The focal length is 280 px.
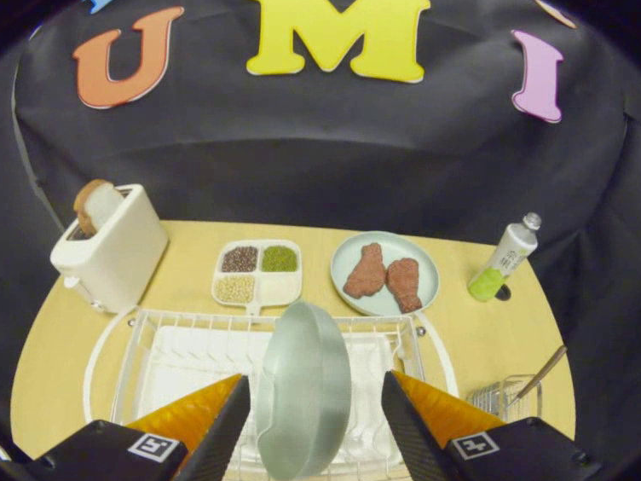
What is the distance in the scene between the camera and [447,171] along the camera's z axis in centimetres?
58.5

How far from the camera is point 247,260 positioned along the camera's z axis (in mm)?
505

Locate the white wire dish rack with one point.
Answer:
(139, 358)

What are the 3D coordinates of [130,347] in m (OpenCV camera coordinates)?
(-0.270, 0.163, 0.289)

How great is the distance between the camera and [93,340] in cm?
33.4

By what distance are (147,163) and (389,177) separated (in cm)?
57.7

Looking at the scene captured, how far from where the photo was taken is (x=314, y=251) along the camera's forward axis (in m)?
0.559

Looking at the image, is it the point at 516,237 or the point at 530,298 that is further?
the point at 530,298

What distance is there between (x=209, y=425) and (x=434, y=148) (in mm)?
643

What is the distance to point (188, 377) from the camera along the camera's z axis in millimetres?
308

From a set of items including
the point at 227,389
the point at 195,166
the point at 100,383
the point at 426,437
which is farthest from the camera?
the point at 195,166

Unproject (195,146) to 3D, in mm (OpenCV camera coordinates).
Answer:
(-272, -248, 532)

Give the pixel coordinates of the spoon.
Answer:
(544, 373)

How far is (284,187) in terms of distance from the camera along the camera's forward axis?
2.070 feet

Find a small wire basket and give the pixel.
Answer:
(504, 396)

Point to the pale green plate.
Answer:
(303, 392)

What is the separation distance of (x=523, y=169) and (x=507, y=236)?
0.349 metres

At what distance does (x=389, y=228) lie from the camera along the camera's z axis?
717mm

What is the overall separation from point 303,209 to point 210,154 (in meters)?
0.273

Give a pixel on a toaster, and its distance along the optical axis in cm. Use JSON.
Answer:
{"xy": [113, 252], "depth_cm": 33.2}

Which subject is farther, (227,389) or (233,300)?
(233,300)

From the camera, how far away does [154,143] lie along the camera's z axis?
0.503 m
